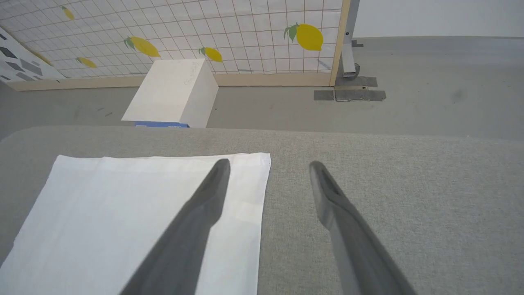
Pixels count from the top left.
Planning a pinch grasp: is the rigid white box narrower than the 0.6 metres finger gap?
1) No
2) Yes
2
